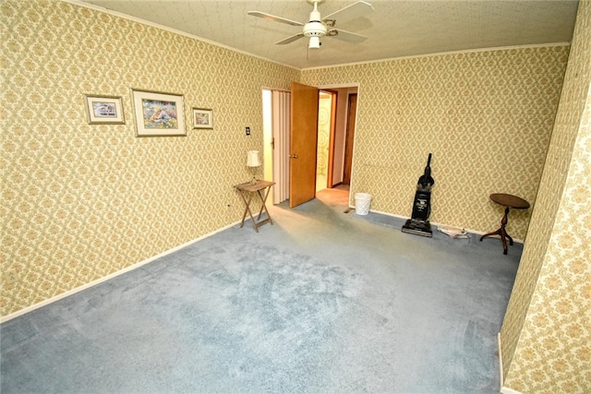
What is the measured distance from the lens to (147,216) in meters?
2.91

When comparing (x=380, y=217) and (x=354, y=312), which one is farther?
(x=380, y=217)

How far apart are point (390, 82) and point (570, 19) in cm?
204

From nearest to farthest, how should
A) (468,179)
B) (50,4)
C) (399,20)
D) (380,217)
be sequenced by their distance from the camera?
(50,4), (399,20), (468,179), (380,217)

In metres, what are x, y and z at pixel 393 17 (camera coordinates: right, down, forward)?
(0.92, -1.67, 2.47)

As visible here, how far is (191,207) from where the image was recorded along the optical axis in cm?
337

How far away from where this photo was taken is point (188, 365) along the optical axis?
1733mm

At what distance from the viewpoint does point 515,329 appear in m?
1.62

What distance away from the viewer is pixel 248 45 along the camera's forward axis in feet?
11.3

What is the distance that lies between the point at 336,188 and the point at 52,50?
5292 mm

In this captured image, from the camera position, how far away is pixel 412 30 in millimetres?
2818

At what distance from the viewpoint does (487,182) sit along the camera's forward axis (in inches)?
146

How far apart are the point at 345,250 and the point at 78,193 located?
284cm

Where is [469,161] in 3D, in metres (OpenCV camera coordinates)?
(2.48, -0.50, 3.77)

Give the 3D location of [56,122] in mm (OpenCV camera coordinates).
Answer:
(-1951, -611, 2164)

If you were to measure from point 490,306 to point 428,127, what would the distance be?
2624 mm

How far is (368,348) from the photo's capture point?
189cm

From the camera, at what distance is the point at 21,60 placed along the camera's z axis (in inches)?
77.3

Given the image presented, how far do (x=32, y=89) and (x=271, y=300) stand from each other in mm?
2538

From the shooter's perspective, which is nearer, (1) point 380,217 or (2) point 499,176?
(2) point 499,176

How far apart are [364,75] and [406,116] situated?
99 cm

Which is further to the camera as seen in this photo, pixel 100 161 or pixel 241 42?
pixel 241 42

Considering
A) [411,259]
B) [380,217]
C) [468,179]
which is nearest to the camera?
[411,259]
